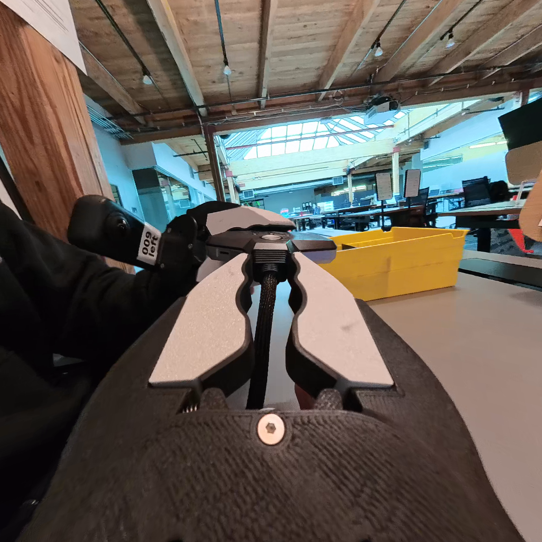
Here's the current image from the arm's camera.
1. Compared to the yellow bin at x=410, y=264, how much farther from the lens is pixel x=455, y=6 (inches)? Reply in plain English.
by 101.1 inches
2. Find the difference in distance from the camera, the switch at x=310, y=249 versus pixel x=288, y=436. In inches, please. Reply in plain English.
4.5 inches.
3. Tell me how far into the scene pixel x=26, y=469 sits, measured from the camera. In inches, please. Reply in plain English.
Depth: 8.2 inches.
